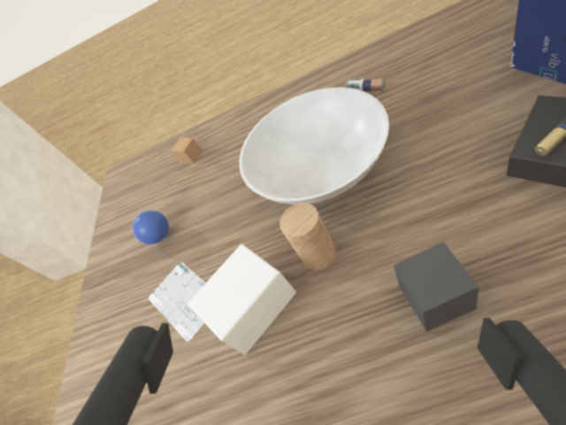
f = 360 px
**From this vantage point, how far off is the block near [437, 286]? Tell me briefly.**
The camera is 0.255 meters from the block near [437, 286].

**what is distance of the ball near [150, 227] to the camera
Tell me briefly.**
Looks like 0.423 meters.

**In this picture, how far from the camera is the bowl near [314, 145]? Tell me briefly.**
About 0.446 meters.

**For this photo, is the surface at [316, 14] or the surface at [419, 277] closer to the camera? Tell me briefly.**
That would be the surface at [419, 277].

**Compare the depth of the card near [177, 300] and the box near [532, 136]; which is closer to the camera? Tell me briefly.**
That would be the box.

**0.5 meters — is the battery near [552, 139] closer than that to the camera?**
yes

